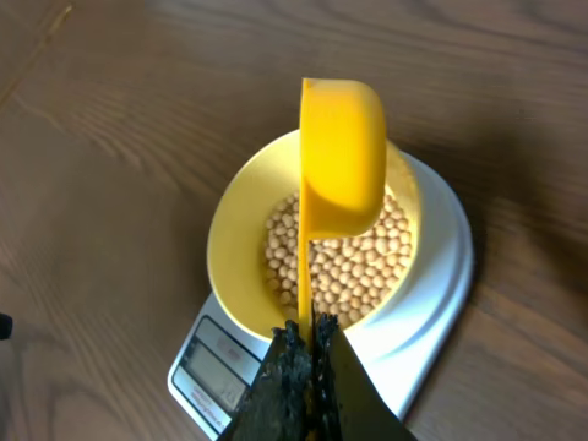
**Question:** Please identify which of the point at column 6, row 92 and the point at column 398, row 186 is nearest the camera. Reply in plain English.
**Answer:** Out of the point at column 6, row 92 and the point at column 398, row 186, closest to the camera is the point at column 398, row 186.

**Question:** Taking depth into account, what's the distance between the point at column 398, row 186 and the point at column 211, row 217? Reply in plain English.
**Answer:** distance from the point at column 398, row 186 to the point at column 211, row 217 is roughly 0.195 m

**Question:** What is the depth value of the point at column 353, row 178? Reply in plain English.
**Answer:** Looking through the camera, the point at column 353, row 178 is about 0.115 m away.

